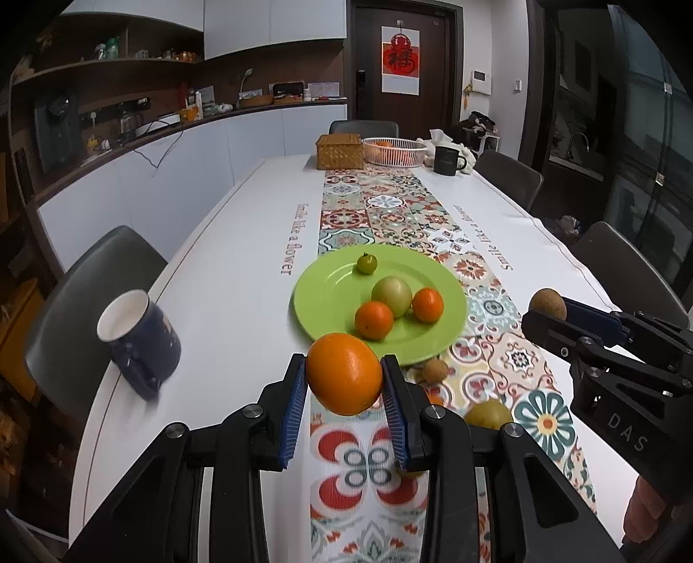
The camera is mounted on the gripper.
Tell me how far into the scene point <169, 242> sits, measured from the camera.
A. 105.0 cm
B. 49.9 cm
A
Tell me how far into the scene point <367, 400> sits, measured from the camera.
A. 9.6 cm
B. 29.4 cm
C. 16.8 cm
A
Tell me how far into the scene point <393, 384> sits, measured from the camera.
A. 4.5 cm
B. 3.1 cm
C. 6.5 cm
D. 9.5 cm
D
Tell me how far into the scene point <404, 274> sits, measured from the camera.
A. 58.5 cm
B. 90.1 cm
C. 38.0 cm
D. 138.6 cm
C
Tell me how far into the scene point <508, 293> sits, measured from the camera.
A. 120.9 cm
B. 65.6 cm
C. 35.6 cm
C
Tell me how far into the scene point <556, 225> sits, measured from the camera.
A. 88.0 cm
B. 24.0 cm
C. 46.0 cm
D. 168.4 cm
D
